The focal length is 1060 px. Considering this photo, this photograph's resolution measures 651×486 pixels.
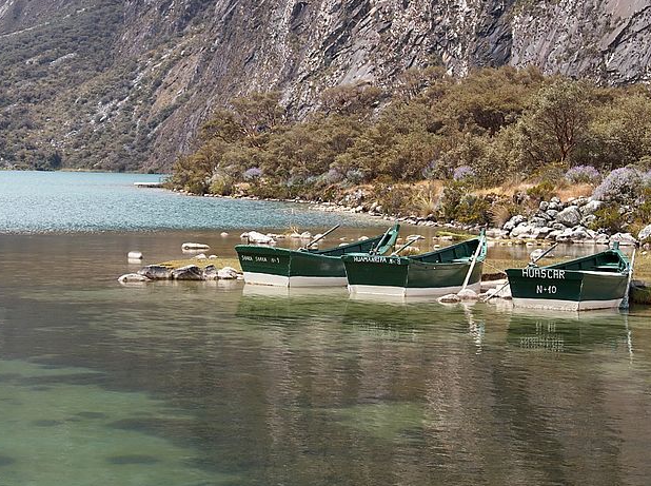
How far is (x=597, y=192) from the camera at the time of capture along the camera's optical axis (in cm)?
7118

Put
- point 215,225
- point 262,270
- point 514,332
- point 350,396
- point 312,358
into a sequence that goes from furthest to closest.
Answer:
point 215,225, point 262,270, point 514,332, point 312,358, point 350,396

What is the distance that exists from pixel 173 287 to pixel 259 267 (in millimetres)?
3442

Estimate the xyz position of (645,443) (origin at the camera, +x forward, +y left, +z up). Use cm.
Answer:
(1872, -557, -349)

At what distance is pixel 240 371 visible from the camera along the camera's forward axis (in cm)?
2461

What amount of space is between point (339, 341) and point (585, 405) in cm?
902

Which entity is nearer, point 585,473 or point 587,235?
point 585,473

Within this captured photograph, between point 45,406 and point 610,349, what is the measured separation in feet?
50.3

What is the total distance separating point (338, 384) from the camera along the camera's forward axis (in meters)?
23.5

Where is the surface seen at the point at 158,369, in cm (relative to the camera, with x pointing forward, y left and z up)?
(2465, 391, -296)

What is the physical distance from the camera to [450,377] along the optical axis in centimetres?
2442

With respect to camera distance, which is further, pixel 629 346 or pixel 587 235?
pixel 587 235

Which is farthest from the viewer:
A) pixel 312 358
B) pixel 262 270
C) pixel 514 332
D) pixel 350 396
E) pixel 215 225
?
pixel 215 225

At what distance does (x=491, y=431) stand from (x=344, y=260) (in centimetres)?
2029

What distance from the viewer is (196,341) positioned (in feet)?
94.1

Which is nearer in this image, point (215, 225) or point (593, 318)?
point (593, 318)

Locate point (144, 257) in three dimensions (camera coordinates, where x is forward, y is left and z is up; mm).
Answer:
(52364, 8980, -735)

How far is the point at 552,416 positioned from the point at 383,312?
14.8 metres

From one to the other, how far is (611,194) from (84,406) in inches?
2170

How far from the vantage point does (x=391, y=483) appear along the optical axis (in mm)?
16066

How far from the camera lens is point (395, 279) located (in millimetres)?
38540

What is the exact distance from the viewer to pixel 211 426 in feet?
63.4

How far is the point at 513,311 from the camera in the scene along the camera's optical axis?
35879mm
